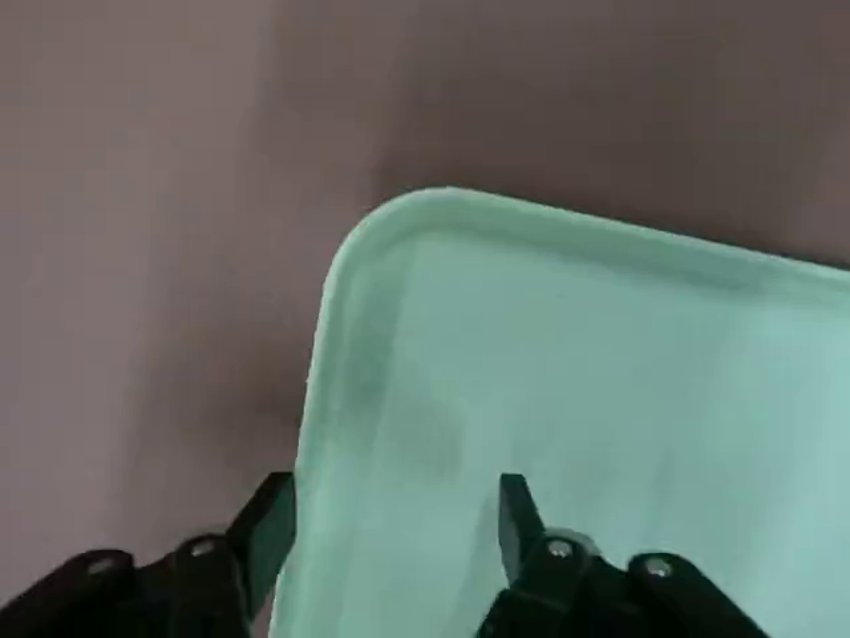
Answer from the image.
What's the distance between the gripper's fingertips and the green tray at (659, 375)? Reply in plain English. The straight-line distance between the gripper tips and the green tray at (659, 375) is 0.09 m.
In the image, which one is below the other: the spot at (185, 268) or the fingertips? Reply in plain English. In the image, the fingertips are below the spot at (185, 268).
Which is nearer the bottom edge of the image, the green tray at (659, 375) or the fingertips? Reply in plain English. The fingertips are nearer the bottom of the image than the green tray at (659, 375).
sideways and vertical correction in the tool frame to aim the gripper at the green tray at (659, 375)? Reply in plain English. To line the gripper up with the green tray at (659, 375) in its own frame, it should move 0.08 m right and 0.03 m up.
